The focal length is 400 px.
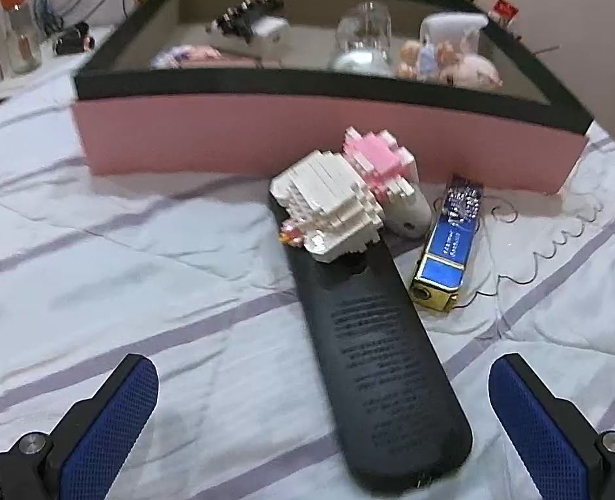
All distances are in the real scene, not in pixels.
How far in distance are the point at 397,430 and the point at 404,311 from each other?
0.047 m

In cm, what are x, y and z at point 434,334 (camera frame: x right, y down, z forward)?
(5.1, 3.4, 15.4)

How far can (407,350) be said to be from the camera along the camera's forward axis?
0.460 ft

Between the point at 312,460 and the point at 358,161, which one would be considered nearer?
the point at 312,460

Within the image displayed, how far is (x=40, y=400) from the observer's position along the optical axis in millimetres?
116

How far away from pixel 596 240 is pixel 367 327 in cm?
16.6

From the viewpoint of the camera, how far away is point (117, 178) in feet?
0.631

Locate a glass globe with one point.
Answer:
[362, 35]

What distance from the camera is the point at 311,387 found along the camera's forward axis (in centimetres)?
13.6

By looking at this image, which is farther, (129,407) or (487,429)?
(487,429)

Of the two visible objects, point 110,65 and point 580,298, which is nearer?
point 580,298

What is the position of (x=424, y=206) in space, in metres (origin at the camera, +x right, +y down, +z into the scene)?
(0.054, -0.020, 0.180)

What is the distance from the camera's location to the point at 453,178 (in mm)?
200

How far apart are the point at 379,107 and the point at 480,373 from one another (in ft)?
0.410

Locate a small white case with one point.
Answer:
(411,211)

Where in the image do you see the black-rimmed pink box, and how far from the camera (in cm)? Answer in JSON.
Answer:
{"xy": [330, 139], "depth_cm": 19.0}

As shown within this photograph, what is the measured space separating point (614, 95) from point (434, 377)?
173.0 centimetres

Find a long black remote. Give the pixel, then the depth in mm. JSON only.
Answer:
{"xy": [382, 354], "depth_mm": 139}

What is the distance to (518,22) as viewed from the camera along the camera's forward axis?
102.2 centimetres

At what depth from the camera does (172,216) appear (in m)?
0.180

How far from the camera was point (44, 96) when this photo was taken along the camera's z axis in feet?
0.787
